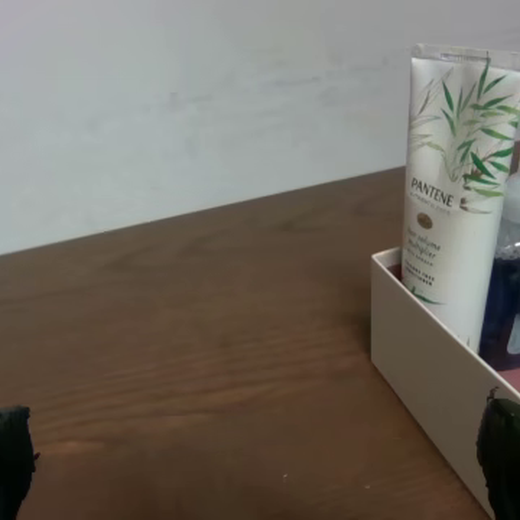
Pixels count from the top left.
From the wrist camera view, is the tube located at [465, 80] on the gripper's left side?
nope
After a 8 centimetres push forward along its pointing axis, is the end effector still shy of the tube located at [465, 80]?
yep
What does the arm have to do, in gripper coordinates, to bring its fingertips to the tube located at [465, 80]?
right by 10.3 centimetres, up by 5.2 centimetres, forward by 16.2 centimetres
